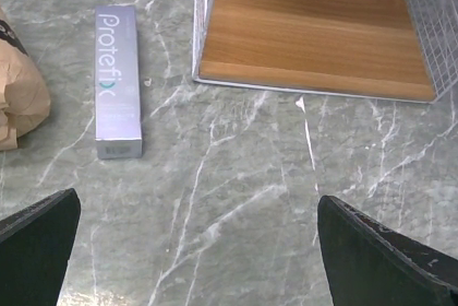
Prompt: Could you tell me how far to the left or right the silver-grey carton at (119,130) is from the fingers? Report lengths in cm. Reply in plain English.
Response: The sideways correction needed to align the end effector with the silver-grey carton is 8.4 cm to the left.

Prompt: Question for the scene: gripper goes 9.2 cm ahead in its facing direction — is the silver-grey carton still beyond it?
Response: yes

